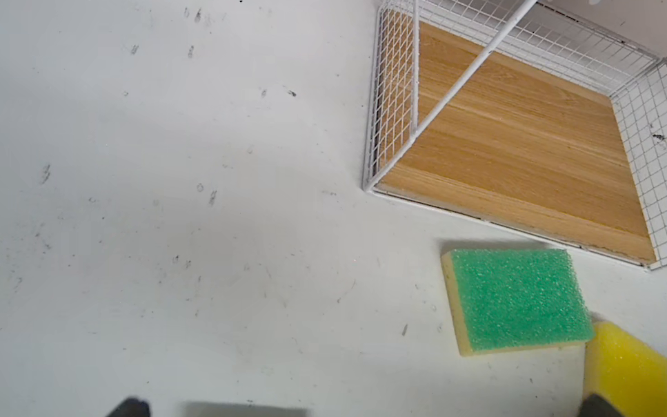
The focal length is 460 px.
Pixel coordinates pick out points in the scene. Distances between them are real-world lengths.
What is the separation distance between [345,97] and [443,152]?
0.096m

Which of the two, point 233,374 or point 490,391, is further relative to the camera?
point 490,391

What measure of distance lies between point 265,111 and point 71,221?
150mm

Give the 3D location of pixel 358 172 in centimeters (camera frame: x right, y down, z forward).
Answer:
(2.1, -2.9, 37.5)

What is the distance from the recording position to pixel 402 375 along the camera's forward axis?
0.326 m

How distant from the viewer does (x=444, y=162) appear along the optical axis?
1.281 ft

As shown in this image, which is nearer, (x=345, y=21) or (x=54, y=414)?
(x=54, y=414)

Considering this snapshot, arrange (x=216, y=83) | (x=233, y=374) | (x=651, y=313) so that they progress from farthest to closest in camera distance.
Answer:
(x=651, y=313)
(x=216, y=83)
(x=233, y=374)

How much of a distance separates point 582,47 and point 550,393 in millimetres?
404

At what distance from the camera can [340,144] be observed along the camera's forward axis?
1.243 ft

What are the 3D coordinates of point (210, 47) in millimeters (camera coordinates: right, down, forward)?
(-98, -123, 372)

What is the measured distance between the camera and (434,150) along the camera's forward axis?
391mm

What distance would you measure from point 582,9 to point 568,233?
1.216ft

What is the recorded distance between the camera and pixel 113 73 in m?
0.336

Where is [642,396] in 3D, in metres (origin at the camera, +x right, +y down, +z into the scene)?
(0.238, 0.132, 0.362)

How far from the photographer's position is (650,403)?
362mm

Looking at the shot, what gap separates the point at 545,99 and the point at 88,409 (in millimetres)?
458

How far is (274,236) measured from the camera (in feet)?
1.085

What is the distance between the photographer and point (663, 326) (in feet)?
1.396

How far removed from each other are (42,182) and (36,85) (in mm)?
67

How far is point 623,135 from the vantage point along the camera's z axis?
0.514 m

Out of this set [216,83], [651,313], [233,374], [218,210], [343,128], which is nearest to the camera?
[233,374]

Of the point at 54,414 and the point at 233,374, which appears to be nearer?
the point at 54,414
